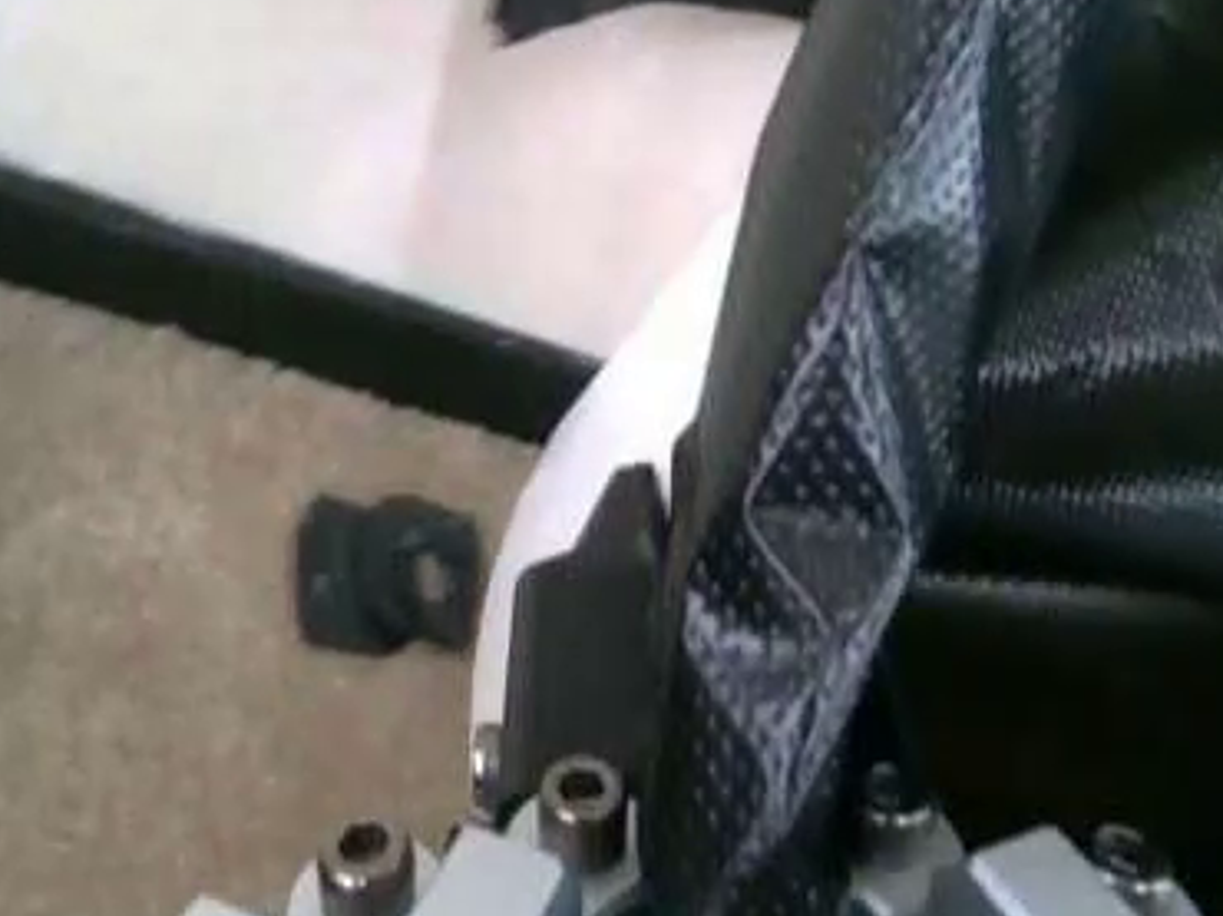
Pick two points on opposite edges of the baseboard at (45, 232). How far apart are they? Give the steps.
True size ~ 4.2 cm
Opposite edges: (30, 285), (59, 186)
Apparent size = sqrt((59 - 30)**2 + (285 - 186)**2) = 103 px
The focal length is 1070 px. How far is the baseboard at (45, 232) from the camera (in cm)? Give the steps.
Depth = focal length * true size / apparent size = 1070 * 4.2 / 103 = 43.6 cm
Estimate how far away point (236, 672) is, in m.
0.445
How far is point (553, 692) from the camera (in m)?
0.112
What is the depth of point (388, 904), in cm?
9.1
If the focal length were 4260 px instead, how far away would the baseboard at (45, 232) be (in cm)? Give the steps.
Depth = focal length * true size / apparent size = 4260 * 4.2 / 103 = 173.7 cm
